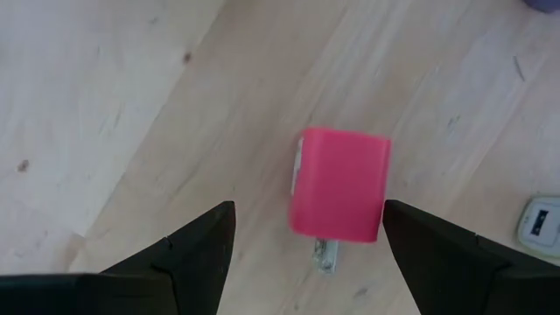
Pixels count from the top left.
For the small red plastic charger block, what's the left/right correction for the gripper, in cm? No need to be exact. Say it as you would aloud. one centimetre right
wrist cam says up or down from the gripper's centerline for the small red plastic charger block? up
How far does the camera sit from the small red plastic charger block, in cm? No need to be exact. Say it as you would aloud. ten centimetres
